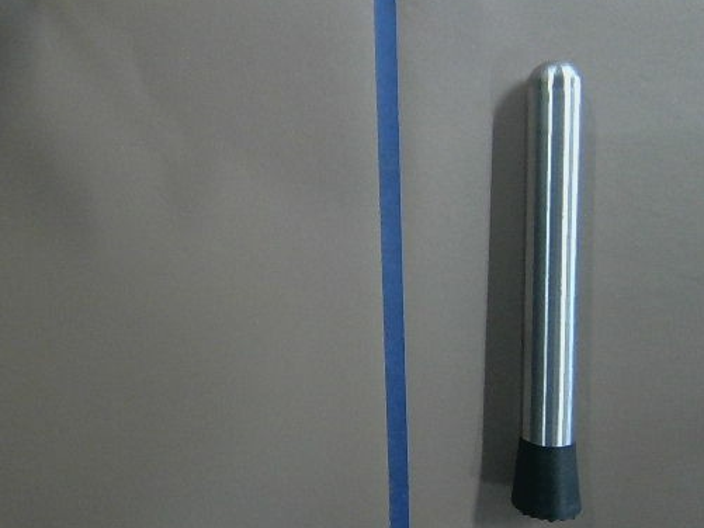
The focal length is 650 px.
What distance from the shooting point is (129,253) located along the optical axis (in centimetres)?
30.5

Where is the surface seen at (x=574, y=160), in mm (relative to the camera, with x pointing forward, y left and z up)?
(298, -100, 47)

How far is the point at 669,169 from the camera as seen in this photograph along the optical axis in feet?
1.031

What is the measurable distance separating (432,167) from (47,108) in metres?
0.179

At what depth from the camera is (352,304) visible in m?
0.315

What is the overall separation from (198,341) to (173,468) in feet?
0.217

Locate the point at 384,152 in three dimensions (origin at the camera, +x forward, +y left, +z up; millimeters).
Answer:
(305, -15, 52)

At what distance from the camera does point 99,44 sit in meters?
0.290

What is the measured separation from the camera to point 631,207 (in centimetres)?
31.6

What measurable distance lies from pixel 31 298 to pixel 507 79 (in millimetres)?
246

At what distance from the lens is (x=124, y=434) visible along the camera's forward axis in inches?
12.54

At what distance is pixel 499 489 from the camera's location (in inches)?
13.17

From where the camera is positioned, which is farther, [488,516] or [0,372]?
[488,516]

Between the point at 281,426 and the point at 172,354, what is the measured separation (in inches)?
2.53

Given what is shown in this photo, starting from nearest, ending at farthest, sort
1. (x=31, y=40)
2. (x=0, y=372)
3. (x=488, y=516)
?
(x=31, y=40), (x=0, y=372), (x=488, y=516)

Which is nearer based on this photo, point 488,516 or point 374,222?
point 374,222

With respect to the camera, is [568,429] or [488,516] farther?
[488,516]

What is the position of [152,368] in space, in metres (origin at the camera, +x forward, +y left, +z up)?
(0.314, 0.097, -0.051)

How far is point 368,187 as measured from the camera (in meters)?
0.307

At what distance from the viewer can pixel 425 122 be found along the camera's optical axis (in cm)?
30.4

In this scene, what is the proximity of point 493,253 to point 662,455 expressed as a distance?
137 millimetres

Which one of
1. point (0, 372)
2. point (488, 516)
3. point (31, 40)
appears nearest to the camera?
point (31, 40)

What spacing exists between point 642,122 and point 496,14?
0.280 ft
